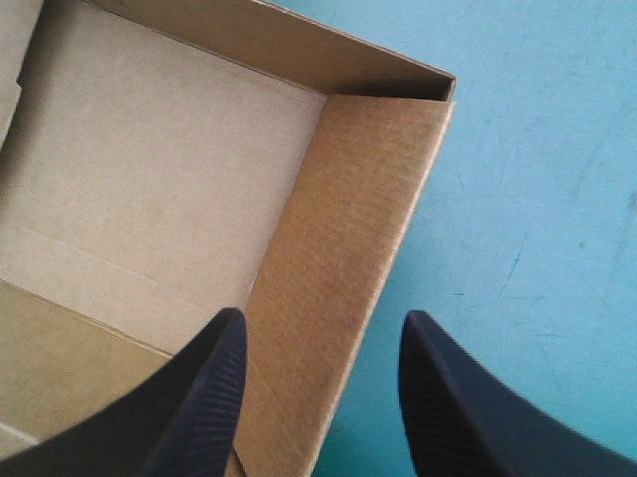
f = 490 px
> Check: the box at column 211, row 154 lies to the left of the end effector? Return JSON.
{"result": true}
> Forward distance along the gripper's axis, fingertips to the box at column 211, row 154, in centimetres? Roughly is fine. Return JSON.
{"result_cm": 18}
